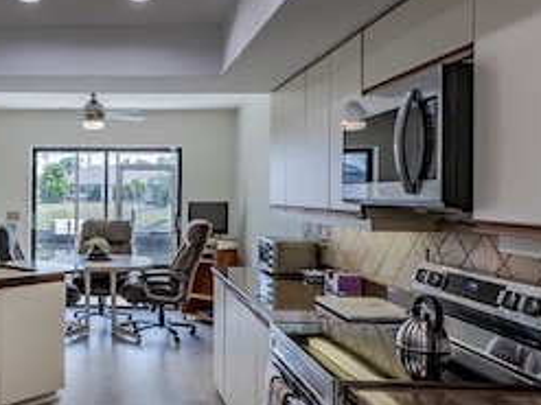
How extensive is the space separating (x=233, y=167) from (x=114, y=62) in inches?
176

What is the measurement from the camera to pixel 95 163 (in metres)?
8.21

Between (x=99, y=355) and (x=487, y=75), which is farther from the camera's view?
(x=99, y=355)

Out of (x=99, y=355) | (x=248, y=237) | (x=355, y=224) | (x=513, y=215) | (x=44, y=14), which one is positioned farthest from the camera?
(x=248, y=237)

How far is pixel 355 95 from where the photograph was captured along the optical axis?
3057mm

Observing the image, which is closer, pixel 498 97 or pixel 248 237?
pixel 498 97

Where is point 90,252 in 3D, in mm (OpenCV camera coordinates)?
(-1854, 520, 6403)

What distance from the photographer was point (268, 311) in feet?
9.49

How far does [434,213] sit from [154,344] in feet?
14.0

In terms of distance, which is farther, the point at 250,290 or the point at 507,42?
the point at 250,290

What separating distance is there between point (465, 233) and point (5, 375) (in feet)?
8.85

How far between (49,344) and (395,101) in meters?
2.79

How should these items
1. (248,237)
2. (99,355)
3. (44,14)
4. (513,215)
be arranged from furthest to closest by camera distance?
(248,237), (99,355), (44,14), (513,215)

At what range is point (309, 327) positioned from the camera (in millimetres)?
2591

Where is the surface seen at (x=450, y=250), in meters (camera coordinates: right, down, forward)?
(0.69, 0.20, 2.86)

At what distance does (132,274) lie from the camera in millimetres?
7012

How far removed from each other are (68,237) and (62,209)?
1.27 feet

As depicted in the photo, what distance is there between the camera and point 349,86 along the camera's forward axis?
3.15m

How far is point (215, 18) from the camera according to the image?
3942 mm

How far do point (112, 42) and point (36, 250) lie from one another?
4869mm

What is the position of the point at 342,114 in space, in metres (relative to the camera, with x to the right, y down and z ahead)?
(0.30, -0.40, 3.16)

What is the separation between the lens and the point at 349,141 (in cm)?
287

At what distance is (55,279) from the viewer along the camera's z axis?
409 centimetres
